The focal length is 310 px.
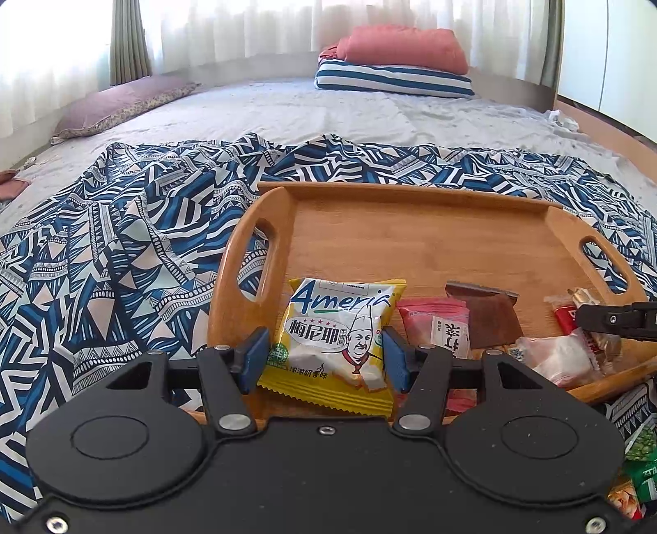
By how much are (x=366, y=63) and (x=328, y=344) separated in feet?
3.861

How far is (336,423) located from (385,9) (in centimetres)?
163.0

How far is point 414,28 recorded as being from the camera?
100.2cm

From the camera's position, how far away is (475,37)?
109.2 cm

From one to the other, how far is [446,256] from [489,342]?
0.098 m

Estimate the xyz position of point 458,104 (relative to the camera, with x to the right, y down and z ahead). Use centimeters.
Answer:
(45.3, -53.2, 89.5)

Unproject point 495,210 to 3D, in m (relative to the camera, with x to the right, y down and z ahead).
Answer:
(0.190, -0.054, 0.305)

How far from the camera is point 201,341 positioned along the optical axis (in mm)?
175

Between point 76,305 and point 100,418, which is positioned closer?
point 100,418

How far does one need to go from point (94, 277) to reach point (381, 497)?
9.47 inches

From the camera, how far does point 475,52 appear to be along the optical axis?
114.3 cm

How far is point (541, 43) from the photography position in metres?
1.020

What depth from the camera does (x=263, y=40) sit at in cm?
118.7

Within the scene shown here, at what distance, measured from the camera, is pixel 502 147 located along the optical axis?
0.529 metres

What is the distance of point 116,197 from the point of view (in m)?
0.348

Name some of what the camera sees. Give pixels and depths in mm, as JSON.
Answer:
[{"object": "pink packet", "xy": [435, 321], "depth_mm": 156}, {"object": "brown wrapper", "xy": [489, 316], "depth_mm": 168}, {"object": "mauve pillow", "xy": [123, 102], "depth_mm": 909}, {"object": "striped pillow", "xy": [389, 79], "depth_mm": 976}, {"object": "salmon-pink cushion", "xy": [402, 42], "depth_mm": 955}, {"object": "wooden tray", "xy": [410, 230], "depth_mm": 271}]

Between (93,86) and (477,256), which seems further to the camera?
(93,86)

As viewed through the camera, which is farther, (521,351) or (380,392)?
(521,351)
